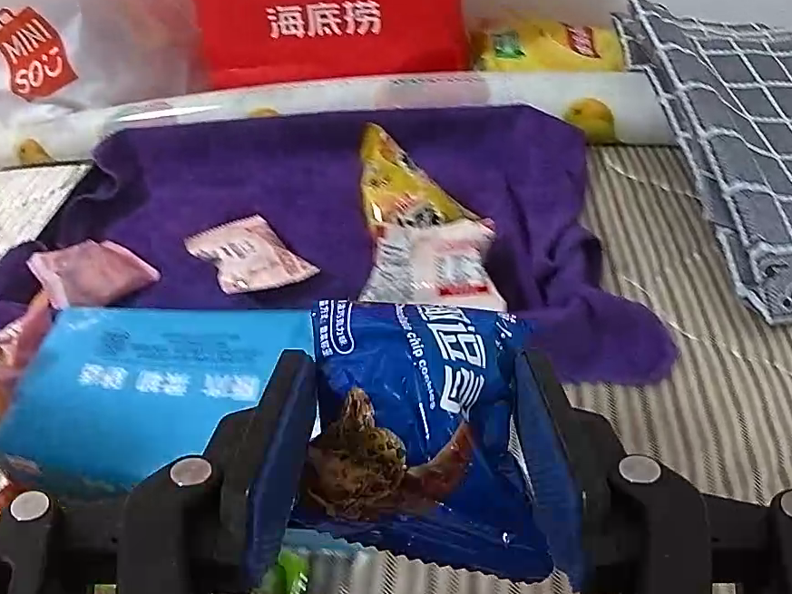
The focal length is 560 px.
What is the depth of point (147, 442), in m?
0.17
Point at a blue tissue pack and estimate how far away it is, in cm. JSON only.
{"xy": [122, 393], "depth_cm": 18.5}
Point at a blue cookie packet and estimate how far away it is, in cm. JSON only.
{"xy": [414, 471], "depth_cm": 10.0}
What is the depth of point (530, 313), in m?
0.24
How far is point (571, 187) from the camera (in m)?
0.31
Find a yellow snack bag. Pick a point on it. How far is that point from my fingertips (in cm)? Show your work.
Where the fingertips would meet: at (417, 377), depth ~ 12.9 cm
Yellow snack bag: at (399, 192), depth ~ 31.0 cm
Forward = object depth - fingertip depth = 31.0 - 12.9 = 18.1 cm
Right of the fingertips ~ -0.8 cm
Down from the fingertips ~ -5.4 cm
Straight-line distance = sqrt(forward**2 + right**2 + down**2) = sqrt(18.1**2 + (-0.8)**2 + (-5.4)**2) = 18.9 cm
